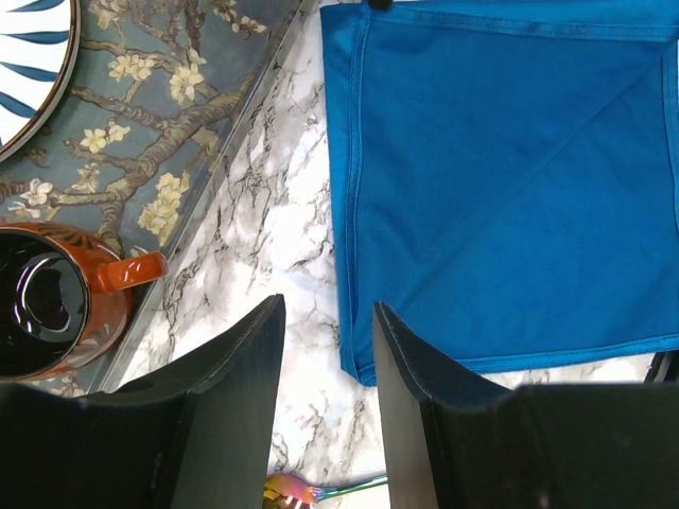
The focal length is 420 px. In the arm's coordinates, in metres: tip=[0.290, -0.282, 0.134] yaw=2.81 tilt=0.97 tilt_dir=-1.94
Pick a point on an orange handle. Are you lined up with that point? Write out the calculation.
Orange handle: pixel (128, 273)
Going straight down, the gripper lands at: (322, 305)
Offset right in the picture ≈ -0.094 m
Offset up in the picture ≈ 0.016 m
Picture right, in the arm's axes = (cos(yaw), sin(yaw)) = (cos(2.81), sin(2.81)) = (-0.946, 0.326)
Picture up, in the arm's axes = (-sin(yaw), cos(yaw)) = (-0.326, -0.946)
Move = offset right * picture right + offset up * picture up = -0.094 * (-0.946, 0.326) + 0.016 * (-0.326, -0.946) = (0.084, -0.046) m
Goal = tip + move = (0.290, -0.282) + (0.084, -0.046) = (0.374, -0.328) m
Distance to move = sqrt(0.084^2 + (-0.046)^2) = 0.096 m
Lined up (within 0.02 m)? 0.096 >= 0.02, so no
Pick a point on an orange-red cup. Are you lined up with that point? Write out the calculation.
Orange-red cup: pixel (65, 283)
Going straight down, the gripper lands at: (322, 305)
Offset right in the picture ≈ -0.147 m
Offset up in the picture ≈ 0.013 m
Picture right, in the arm's axes = (cos(yaw), sin(yaw)) = (cos(2.81), sin(2.81)) = (-0.946, 0.326)
Picture up, in the arm's axes = (-sin(yaw), cos(yaw)) = (-0.326, -0.946)
Move = offset right * picture right + offset up * picture up = -0.147 * (-0.946, 0.326) + 0.013 * (-0.326, -0.946) = (0.135, -0.060) m
Goal = tip + move = (0.290, -0.282) + (0.135, -0.060) = (0.425, -0.342) m
Distance to move = sqrt(0.135^2 + (-0.060)^2) = 0.148 m
Lined up (within 0.02 m)? 0.148 >= 0.02, so no
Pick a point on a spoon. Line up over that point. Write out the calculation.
Spoon: pixel (286, 492)
Going straight down, the gripper lands at: (322, 305)
Offset right in the picture ≈ -0.021 m
Offset up in the picture ≈ -0.110 m
Picture right, in the arm's axes = (cos(yaw), sin(yaw)) = (cos(2.81), sin(2.81)) = (-0.946, 0.326)
Picture up, in the arm's axes = (-sin(yaw), cos(yaw)) = (-0.326, -0.946)
Move = offset right * picture right + offset up * picture up = -0.021 * (-0.946, 0.326) + (-0.110) * (-0.326, -0.946) = (0.056, 0.097) m
Goal = tip + move = (0.290, -0.282) + (0.056, 0.097) = (0.346, -0.185) m
Distance to move = sqrt(0.056^2 + 0.097^2) = 0.112 m
Lined up before moving (within 0.02 m)? 0.112 >= 0.02, so no
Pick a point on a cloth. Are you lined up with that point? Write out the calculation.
Cloth: pixel (503, 135)
Going straight down, the gripper lands at: (322, 305)
Offset right in the picture ≈ 0.118 m
Offset up in the picture ≈ 0.111 m
Picture right, in the arm's axes = (cos(yaw), sin(yaw)) = (cos(2.81), sin(2.81)) = (-0.946, 0.326)
Picture up, in the arm's axes = (-sin(yaw), cos(yaw)) = (-0.326, -0.946)
Move = offset right * picture right + offset up * picture up = 0.118 * (-0.946, 0.326) + 0.111 * (-0.326, -0.946) = (-0.148, -0.067) m
Goal = tip + move = (0.290, -0.282) + (-0.148, -0.067) = (0.142, -0.349) m
Distance to move = sqrt((-0.148)^2 + (-0.067)^2) = 0.162 m
Lined up (within 0.02 m)? 0.162 >= 0.02, so no
